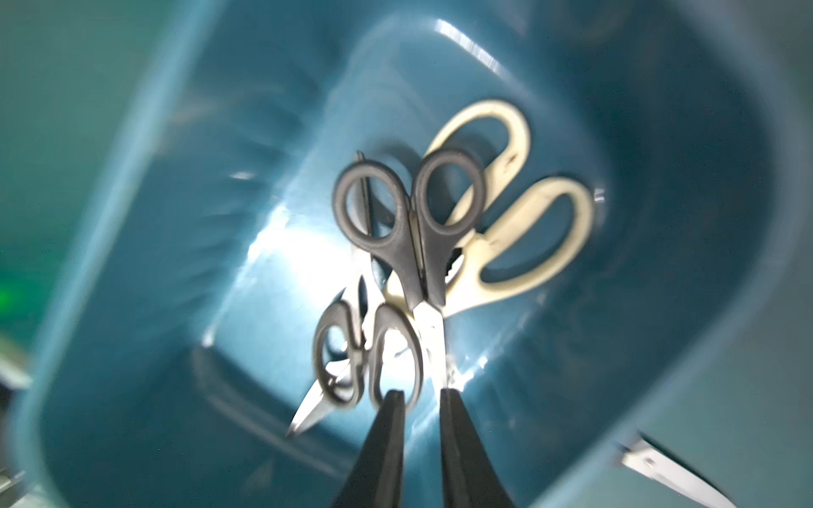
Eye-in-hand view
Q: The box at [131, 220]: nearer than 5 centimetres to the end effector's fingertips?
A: No
